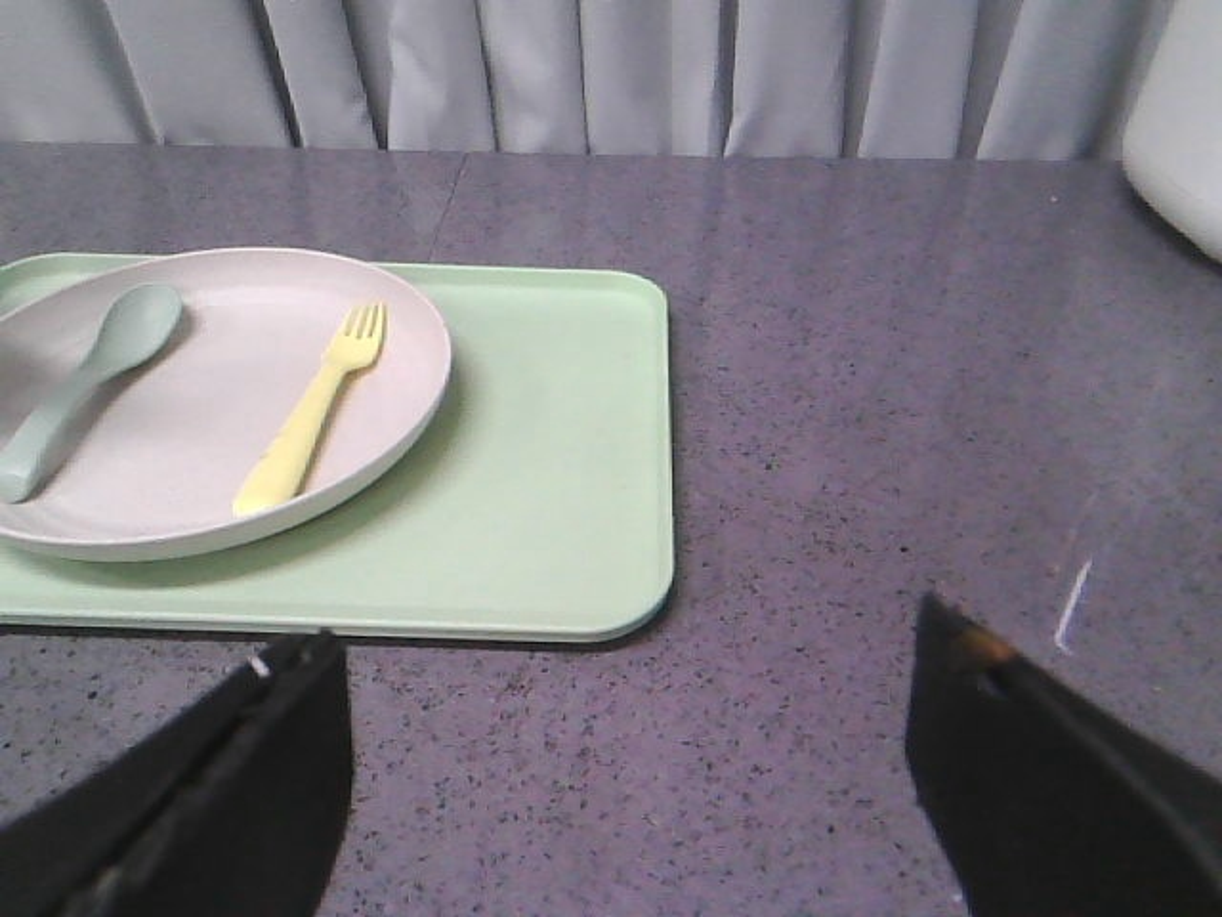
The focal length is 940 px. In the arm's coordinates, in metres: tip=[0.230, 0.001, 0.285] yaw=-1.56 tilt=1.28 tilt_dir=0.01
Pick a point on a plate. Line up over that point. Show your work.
Plate: at (167, 444)
Going straight down, the gripper lands: below the image
Offset right in the image ≈ -0.204 m
Offset up in the image ≈ 0.266 m
Image right, in the arm's axes = (cos(yaw), sin(yaw)) = (cos(-1.56), sin(-1.56)) = (0.011, -1.000)
Image up, in the arm's axes = (-sin(yaw), cos(yaw)) = (1.000, 0.011)
Move = offset right × image right + offset up × image up = -0.204 × (0.011, -1.000) + 0.266 × (1.000, 0.011) = (0.264, 0.207) m
New position = tip + move = (0.230, 0.001) + (0.264, 0.207) = (0.494, 0.208) m
Distance to move = √(0.264² + 0.207²) = 0.335 m
Lined up before the move (within 0.02 m)? 0.335 ≥ 0.02, so no
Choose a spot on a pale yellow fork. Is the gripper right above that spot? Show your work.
Pale yellow fork: at (273, 482)
Going straight down, the gripper lands: below the image
Offset right in the image ≈ -0.146 m
Offset up in the image ≈ 0.234 m
Image right, in the arm's axes = (cos(yaw), sin(yaw)) = (cos(-1.56), sin(-1.56)) = (0.011, -1.000)
Image up, in the arm's axes = (-sin(yaw), cos(yaw)) = (1.000, 0.011)
Move = offset right × image right + offset up × image up = -0.146 × (0.011, -1.000) + 0.234 × (1.000, 0.011) = (0.232, 0.149) m
New position = tip + move = (0.230, 0.001) + (0.232, 0.149) = (0.462, 0.150) m
Distance to move = √(0.232² + 0.149²) = 0.276 m
Lined up (within 0.02 m)? 0.276 ≥ 0.02, so no
